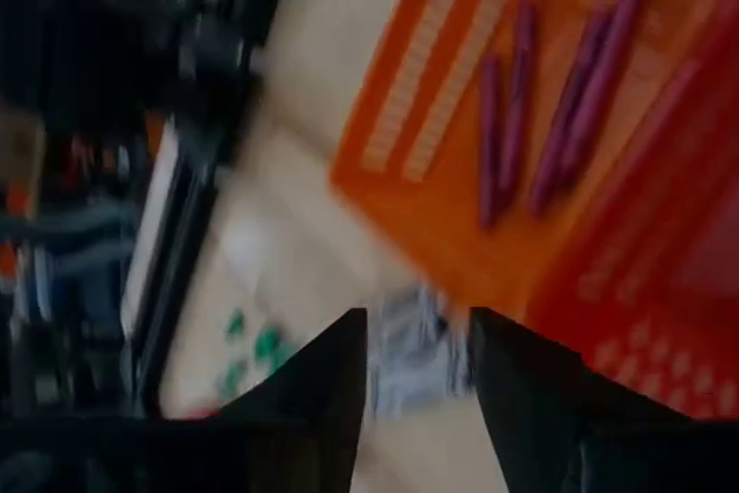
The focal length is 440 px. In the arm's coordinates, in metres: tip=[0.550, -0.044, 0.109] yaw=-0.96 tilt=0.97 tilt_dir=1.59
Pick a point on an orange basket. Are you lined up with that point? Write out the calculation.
Orange basket: at (407, 159)
Where the gripper would land if lowered vertically: (600, 320)
Gap right in the picture ≈ -0.074 m
Gap up in the picture ≈ 0.076 m
Picture right, in the arm's axes = (cos(yaw), sin(yaw)) = (cos(-0.96), sin(-0.96)) = (0.574, -0.819)
Picture up, in the arm's axes = (-sin(yaw), cos(yaw)) = (0.819, 0.574)
Move = gap right × picture right + gap up × picture up = -0.074 × (0.574, -0.819) + 0.076 × (0.819, 0.574) = (0.020, 0.104) m
Target = tip + move = (0.550, -0.044) + (0.020, 0.104) = (0.570, 0.060) m
Length of the move = √(0.020² + 0.104²) = 0.106 m
Lined up (within 0.02 m)? 0.106 ≥ 0.02, so no
